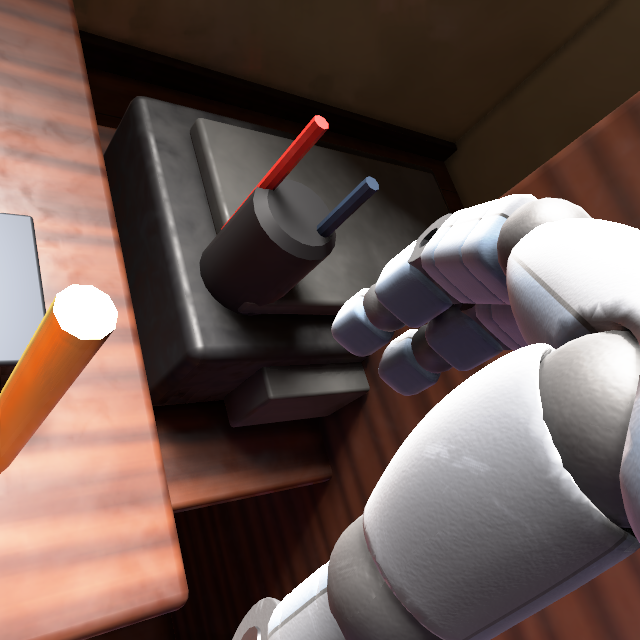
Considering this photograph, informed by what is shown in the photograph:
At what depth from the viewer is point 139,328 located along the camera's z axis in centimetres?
72.2

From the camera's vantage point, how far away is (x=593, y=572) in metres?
0.07

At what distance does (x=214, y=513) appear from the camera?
108.9 cm

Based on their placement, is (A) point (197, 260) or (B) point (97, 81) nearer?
(A) point (197, 260)

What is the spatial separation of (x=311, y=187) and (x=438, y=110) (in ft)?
6.26

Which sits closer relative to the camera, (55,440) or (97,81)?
(55,440)

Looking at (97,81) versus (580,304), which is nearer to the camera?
(580,304)

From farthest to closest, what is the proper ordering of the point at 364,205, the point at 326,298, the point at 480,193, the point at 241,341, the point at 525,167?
the point at 480,193 > the point at 525,167 > the point at 364,205 > the point at 326,298 > the point at 241,341

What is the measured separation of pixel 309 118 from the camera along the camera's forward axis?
7.450 feet

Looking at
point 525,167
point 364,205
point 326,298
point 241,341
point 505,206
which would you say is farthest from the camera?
point 525,167

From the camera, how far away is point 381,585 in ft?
0.27

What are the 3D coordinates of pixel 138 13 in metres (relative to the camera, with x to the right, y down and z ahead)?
(-0.510, -0.861, 1.720)

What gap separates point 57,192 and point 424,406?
46.2 cm

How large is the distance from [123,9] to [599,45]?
168.0 centimetres

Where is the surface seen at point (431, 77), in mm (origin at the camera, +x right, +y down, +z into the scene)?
(422, -919, 2319)

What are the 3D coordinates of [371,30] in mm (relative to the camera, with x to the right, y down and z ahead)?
(170, -956, 2022)

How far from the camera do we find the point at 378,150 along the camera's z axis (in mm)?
2525

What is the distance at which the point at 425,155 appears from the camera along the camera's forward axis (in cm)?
271.9

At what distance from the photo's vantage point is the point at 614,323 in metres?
0.07

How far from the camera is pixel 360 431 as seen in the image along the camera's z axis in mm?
799

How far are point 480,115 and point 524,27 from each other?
45.6 cm

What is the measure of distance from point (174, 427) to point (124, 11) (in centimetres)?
143.0
